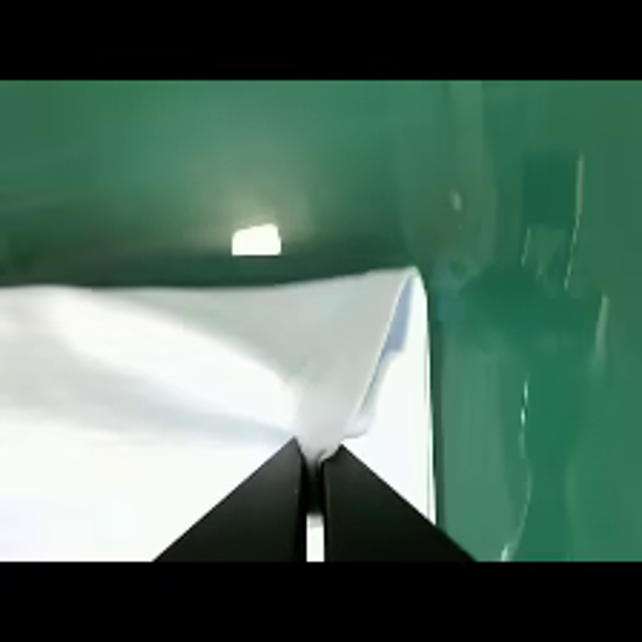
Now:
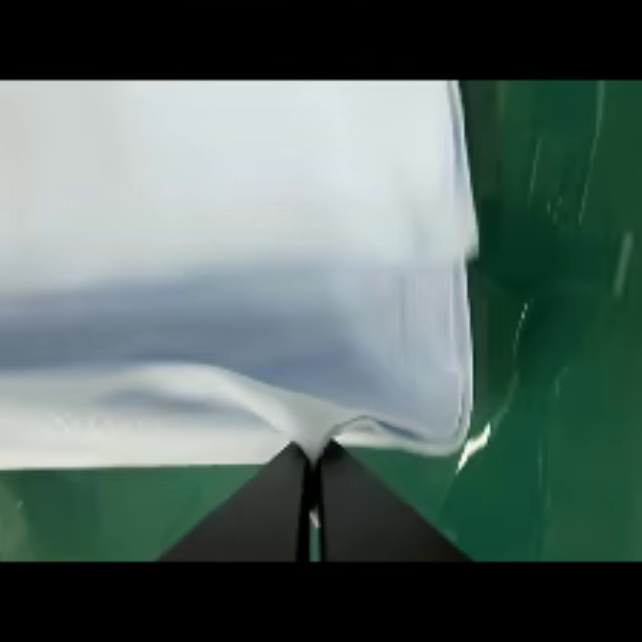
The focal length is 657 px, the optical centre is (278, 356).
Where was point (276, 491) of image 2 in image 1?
on the gripper
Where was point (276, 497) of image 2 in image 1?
on the gripper
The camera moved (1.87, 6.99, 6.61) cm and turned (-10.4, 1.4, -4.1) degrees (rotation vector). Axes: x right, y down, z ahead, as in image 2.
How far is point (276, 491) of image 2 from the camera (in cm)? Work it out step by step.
In image 1: it moves with the camera, so can't triangulate
Depth by eye ≈ 13.1 cm
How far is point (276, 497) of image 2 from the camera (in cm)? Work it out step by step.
In image 1: it moves with the camera, so can't triangulate
Depth by eye ≈ 12.8 cm
